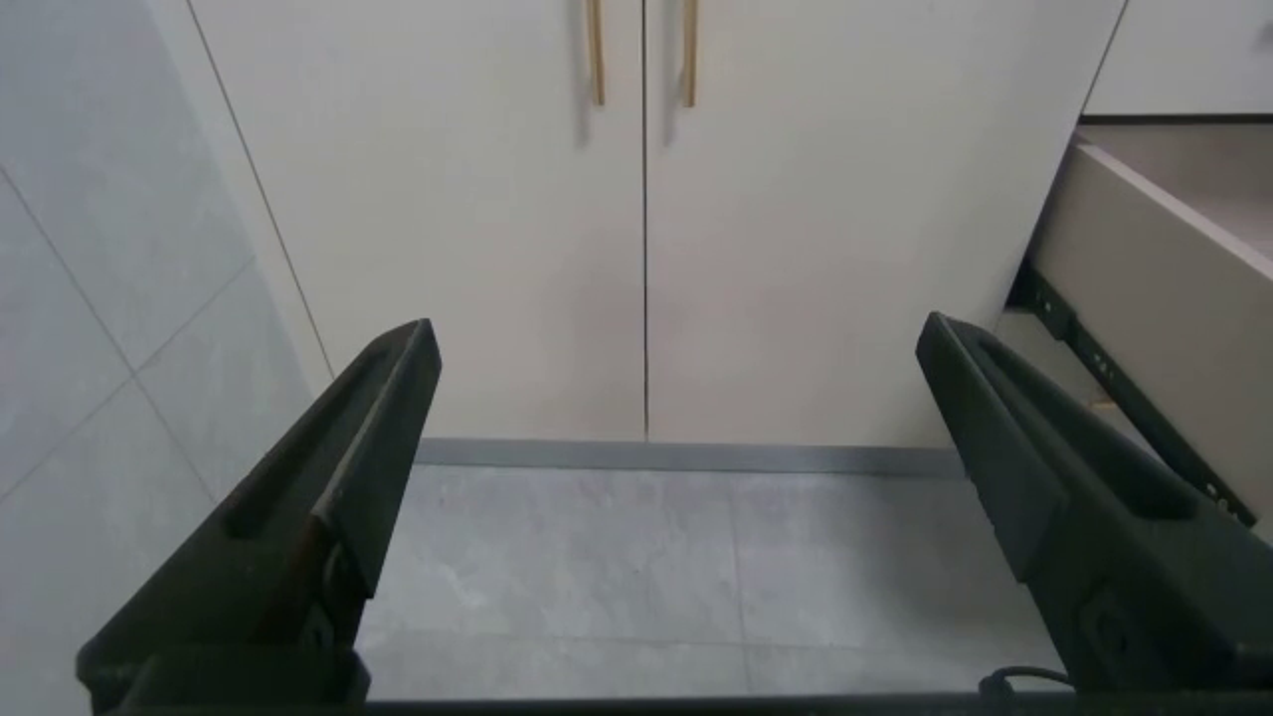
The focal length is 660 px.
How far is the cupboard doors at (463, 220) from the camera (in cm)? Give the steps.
Actual span ≈ 36.2 cm
Opposite edges: (275, 220), (643, 220)
Span in the image = 643 − 275 = 368 px
Depth = focal length × actual span / span in the image = 660 × 36.2 / 368 = 64.9 cm
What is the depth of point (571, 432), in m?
0.819
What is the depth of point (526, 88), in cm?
55.7
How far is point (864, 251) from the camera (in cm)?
64.2
